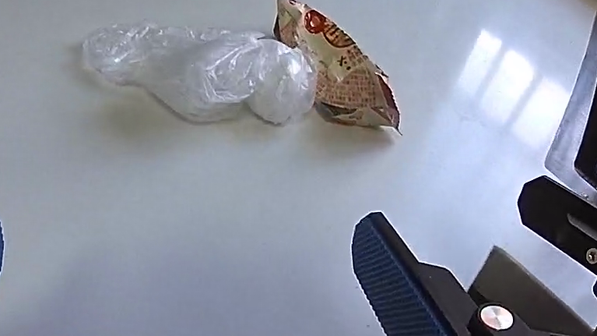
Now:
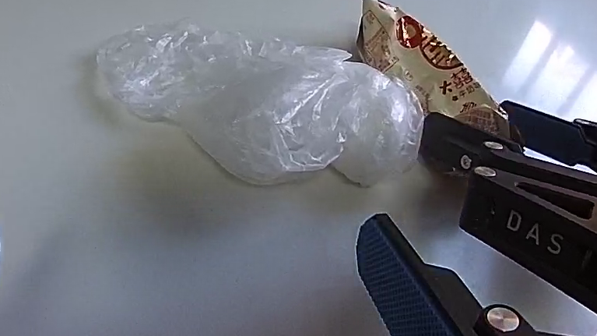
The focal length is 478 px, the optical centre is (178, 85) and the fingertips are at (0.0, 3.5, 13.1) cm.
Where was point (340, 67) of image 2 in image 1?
[253, 40]
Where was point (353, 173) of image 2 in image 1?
[265, 112]
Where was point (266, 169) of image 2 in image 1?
[199, 103]
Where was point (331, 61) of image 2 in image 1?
[247, 36]
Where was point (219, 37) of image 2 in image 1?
[172, 30]
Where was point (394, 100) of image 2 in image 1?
[291, 60]
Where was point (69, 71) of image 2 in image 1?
[59, 55]
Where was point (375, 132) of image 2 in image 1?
[277, 80]
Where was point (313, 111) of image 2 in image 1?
[230, 64]
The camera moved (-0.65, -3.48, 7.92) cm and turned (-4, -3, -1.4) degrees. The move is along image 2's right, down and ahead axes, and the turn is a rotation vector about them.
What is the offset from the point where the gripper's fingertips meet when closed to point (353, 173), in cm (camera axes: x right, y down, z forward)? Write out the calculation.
In image 1: (265, 112)
Lens distortion: small
With the camera's turn undone = (265, 112) rotated by (4, 3, 1.4) degrees = (291, 81)
Disparity in y = 81 - 173 = -92 px
Pixels from centre = 81 - 85 = -4 px
Depth = (focal length * move down - pixels from centre * move ahead) / disparity = (478 * (-3.48) - (-4) * 7.92) / (-92) = (-1663.44 - (-31.68)) / (-92) = -1631.76 / (-92) = 17.7 cm
Right of the camera ≈ 6.9 cm
Down from the camera ≈ 3.4 cm
Offset = (right, down, depth) - fingertips = (6.9, 3.4, 17.7) - (0.0, 3.5, 13.1) = (6.9, -0.1, 4.6) cm
Between the fingers? no
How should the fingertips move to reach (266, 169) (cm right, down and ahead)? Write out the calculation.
In image 1: (199, 103)
Lens distortion: small
With the camera's turn undone = (199, 103) rotated by (4, 3, 1.4) degrees = (224, 70)
Disparity in y = 70 - 169 = -99 px
Pixels from centre = 70 - 85 = -15 px
Depth = (focal length * move down - pixels from centre * move ahead) / disparity = (478 * (-3.48) - (-15) * 7.92) / (-99) = (-1663.44 - (-118.8)) / (-99) = -1544.64 / (-99) = 15.6 cm
Right of the camera = (x - centre x) * depth / focal length = (266 - 178) * 15.6 / 478 = 2.9 cm
Down from the camera = (y - centre y) * depth / focal length = (169 - 85) * 15.6 / 478 = 2.7 cm
Offset = (right, down, depth) - fingertips = (2.9, 2.7, 15.6) - (0.0, 3.5, 13.1) = (2.9, -0.8, 2.5) cm
Between the fingers? no
